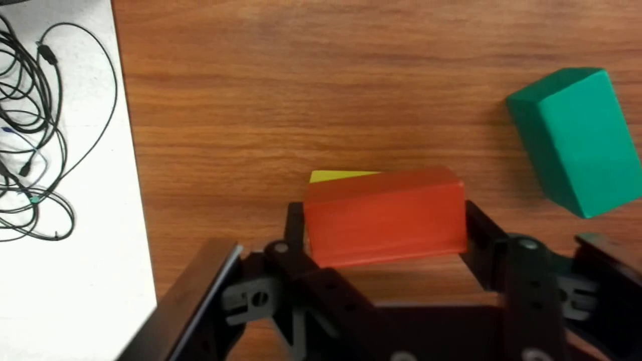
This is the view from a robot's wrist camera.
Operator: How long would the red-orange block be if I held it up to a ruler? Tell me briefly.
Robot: Looks like 6.2 centimetres.
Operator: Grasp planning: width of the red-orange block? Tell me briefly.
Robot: About 3.8 centimetres.
